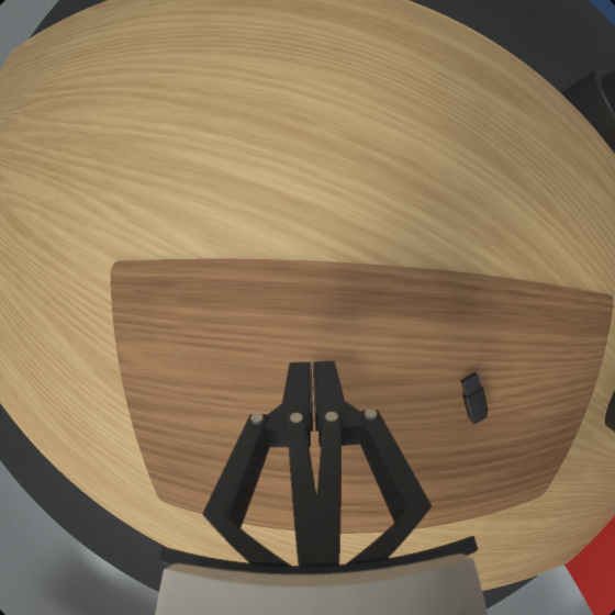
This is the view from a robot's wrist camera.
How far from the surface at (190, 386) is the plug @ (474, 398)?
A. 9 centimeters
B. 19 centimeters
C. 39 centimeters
B. 19 centimeters
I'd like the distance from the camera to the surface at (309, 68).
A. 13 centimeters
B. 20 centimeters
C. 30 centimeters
A. 13 centimeters
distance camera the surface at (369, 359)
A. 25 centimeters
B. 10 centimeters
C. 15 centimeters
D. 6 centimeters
C. 15 centimeters
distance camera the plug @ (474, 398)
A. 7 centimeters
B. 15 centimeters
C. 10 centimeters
B. 15 centimeters
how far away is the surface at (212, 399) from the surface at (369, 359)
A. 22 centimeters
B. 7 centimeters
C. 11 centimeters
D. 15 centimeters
C. 11 centimeters
